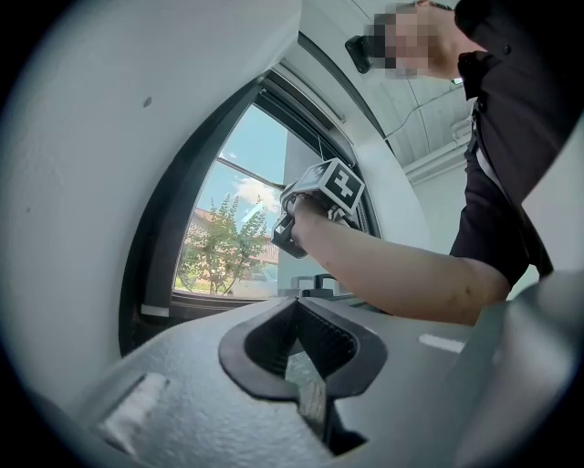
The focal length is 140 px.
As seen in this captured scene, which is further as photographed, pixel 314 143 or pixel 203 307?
pixel 314 143

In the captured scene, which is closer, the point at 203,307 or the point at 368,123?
the point at 203,307

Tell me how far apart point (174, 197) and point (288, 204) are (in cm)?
17.2

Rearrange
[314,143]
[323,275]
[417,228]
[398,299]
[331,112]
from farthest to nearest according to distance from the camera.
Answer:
[331,112] → [314,143] → [417,228] → [323,275] → [398,299]

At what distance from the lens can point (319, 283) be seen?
1.146ft

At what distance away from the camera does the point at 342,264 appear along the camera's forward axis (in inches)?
6.17

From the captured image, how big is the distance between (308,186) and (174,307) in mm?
227

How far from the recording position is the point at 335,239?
6.66 inches

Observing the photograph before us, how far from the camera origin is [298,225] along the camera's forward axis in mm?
217

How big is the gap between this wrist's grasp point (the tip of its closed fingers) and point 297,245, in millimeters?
140

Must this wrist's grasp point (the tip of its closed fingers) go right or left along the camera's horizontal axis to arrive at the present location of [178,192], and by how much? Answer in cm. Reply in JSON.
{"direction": "left", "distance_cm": 16.0}

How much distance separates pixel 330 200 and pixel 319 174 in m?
0.044

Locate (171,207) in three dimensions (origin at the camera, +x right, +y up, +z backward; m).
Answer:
(-0.152, 0.028, -0.135)

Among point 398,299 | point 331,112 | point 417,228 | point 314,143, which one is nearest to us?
point 398,299

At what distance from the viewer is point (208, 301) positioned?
15.2 centimetres

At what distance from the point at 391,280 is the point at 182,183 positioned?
0.278 metres

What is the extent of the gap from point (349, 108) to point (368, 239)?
149.4 cm

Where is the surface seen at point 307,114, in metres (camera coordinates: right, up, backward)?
(0.058, 0.546, -0.533)

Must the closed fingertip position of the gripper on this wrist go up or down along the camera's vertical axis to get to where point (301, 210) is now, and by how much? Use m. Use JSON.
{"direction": "up", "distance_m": 0.086}

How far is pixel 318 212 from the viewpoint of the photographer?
0.217 metres

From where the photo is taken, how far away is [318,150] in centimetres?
71.6

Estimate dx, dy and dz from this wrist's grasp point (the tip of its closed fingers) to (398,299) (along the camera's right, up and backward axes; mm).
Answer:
(98, -17, -2)

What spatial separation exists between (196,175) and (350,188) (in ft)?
0.744

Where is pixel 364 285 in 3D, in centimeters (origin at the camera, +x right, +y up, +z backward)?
(7.8, -6.2, -13.9)

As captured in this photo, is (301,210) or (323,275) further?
(323,275)

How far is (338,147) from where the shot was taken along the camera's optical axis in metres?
0.691

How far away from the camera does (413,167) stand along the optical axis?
4.829 feet
